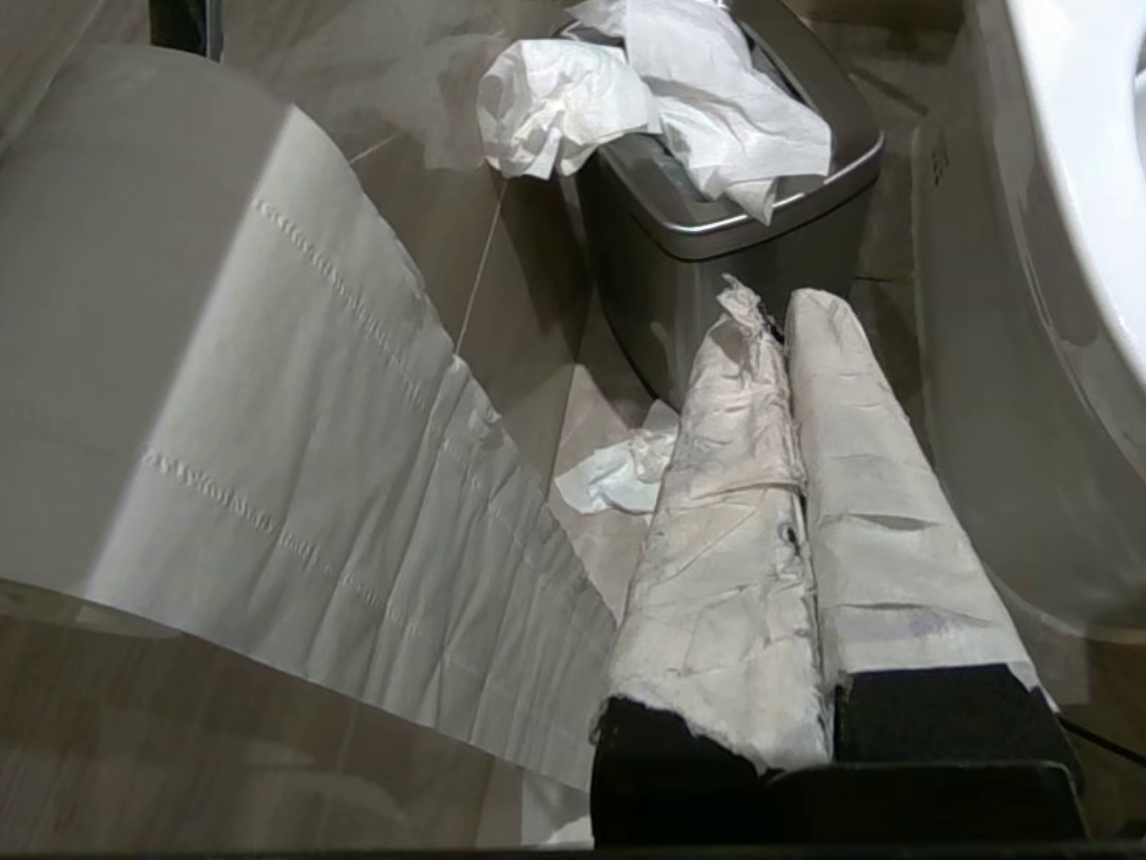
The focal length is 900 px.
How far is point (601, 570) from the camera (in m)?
0.76
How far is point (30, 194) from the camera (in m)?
0.16
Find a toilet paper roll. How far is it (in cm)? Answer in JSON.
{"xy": [88, 322], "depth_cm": 15.0}
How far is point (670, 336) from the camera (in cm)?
67.7
